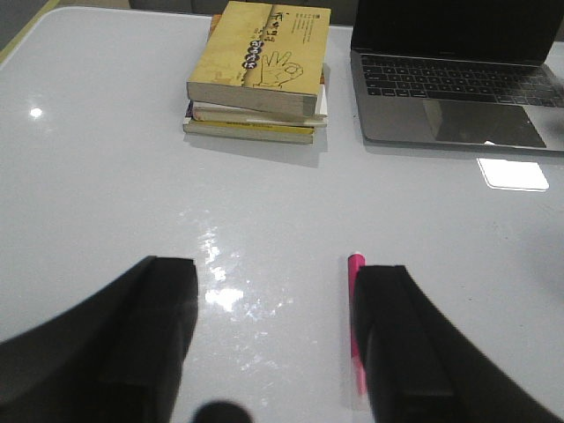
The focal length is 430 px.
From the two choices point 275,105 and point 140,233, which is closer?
point 140,233

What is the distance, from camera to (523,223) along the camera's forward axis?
449mm

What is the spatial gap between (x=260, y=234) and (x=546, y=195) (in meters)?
0.321

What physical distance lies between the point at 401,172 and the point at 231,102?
0.207 meters

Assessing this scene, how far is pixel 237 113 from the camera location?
0.495m

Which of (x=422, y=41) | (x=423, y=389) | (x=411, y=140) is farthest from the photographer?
(x=422, y=41)

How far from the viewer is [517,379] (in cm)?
33.9

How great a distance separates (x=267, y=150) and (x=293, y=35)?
6.37 inches

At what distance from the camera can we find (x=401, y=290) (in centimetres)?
10.0

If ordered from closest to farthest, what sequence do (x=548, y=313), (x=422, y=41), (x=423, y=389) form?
1. (x=423, y=389)
2. (x=548, y=313)
3. (x=422, y=41)

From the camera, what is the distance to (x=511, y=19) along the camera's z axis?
2.057 ft

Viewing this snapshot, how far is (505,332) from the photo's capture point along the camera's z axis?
1.195 ft

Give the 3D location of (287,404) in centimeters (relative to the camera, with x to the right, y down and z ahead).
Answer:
(0.4, 15.4, 31.5)

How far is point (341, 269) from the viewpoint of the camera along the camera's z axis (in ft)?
1.298

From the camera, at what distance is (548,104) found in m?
0.588

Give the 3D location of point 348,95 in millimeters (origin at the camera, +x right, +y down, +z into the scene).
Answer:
(89, -131, 588)

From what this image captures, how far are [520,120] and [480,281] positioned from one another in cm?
26.6

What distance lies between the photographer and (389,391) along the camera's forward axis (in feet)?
0.262

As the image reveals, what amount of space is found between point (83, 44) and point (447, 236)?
554mm

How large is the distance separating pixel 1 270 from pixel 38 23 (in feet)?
1.474

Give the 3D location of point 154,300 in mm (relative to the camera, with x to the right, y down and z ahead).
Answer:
(-28, 24, 94)

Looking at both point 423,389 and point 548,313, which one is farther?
point 548,313

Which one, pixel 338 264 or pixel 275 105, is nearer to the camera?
pixel 338 264
